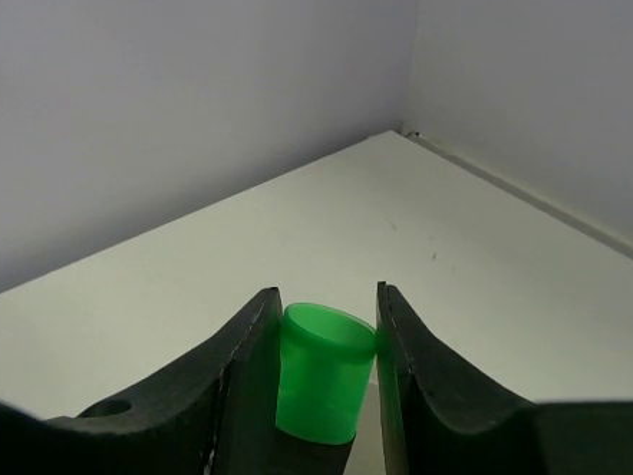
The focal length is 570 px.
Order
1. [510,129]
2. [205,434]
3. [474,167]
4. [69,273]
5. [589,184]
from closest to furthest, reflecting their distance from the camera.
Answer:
1. [205,434]
2. [69,273]
3. [589,184]
4. [510,129]
5. [474,167]

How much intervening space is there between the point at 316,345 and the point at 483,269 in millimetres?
356

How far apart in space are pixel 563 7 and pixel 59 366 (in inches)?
19.70

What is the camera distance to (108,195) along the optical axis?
47.8 centimetres

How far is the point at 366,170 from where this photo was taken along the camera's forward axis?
0.584m

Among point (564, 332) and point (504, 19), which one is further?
point (504, 19)

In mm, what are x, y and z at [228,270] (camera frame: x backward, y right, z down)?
(-457, -69, 26)

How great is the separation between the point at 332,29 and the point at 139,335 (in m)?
0.337

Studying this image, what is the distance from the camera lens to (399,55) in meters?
0.634

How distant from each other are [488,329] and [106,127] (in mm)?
329

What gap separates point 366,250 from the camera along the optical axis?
0.481 m

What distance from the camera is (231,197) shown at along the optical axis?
0.538 m

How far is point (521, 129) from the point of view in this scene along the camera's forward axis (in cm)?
57.6

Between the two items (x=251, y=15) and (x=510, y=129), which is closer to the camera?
(x=251, y=15)

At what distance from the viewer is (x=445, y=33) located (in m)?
0.601

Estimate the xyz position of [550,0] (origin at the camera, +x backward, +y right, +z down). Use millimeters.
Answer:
(-500, 213, -216)

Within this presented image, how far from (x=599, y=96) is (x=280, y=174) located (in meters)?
0.318

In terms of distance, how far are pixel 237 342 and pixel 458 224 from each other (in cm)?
43.5

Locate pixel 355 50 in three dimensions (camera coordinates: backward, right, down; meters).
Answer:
(-0.583, 0.041, -0.193)

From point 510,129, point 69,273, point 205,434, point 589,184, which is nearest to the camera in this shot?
point 205,434

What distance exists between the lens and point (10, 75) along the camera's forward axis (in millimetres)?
384

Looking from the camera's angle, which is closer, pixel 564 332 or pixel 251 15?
pixel 564 332

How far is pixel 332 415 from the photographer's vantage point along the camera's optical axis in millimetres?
147
